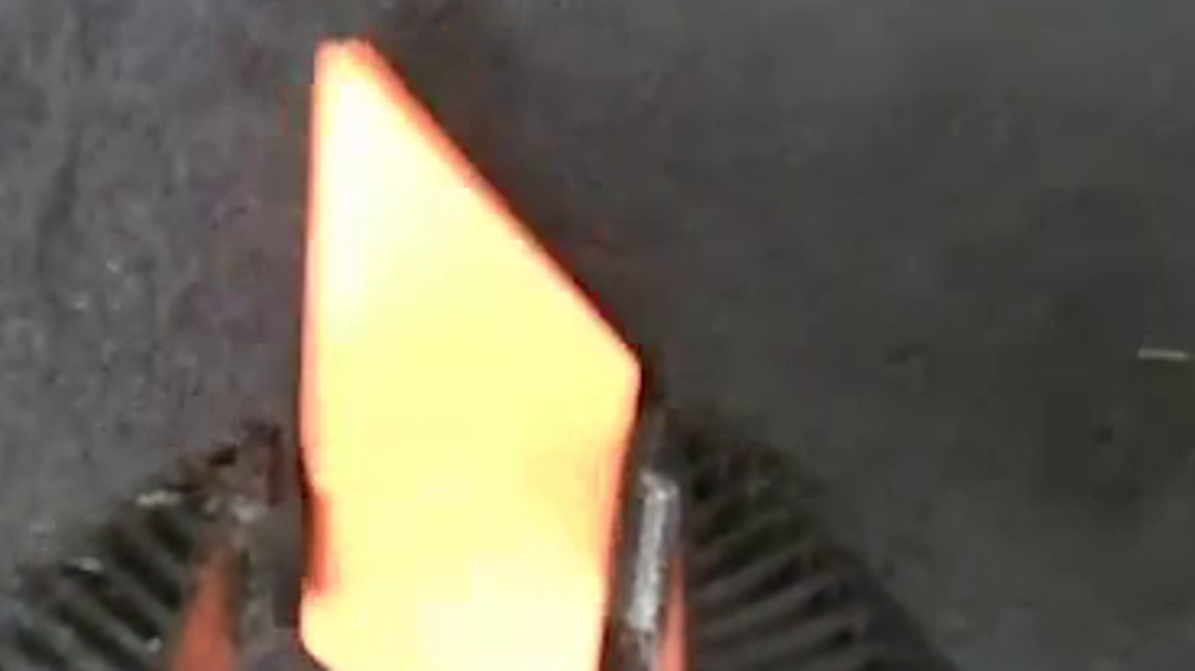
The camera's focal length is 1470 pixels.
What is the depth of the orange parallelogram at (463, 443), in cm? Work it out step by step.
Physical size ≈ 2.7 cm
Opposite edges: (304, 438), (631, 450)
Size in pixels = √((631 - 304)² + (450 - 438)²) = 327 px
Depth = focal length · physical size / size in pixels = 1470 · 2.7 / 327 = 12.1 cm
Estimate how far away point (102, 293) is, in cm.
11.9
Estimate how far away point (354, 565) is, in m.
0.12
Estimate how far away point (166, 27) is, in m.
0.11
